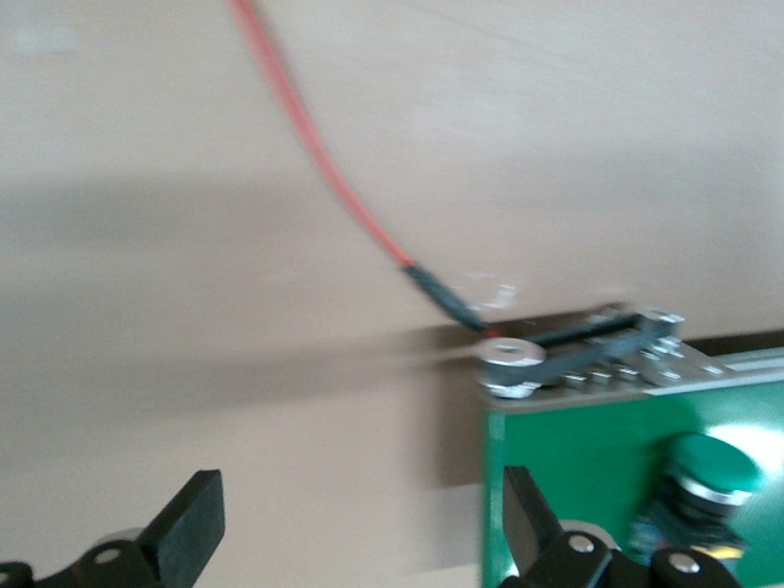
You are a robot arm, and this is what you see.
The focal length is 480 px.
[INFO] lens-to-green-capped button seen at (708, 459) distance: 24.3 cm
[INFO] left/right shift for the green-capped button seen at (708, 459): right: 17.2 cm
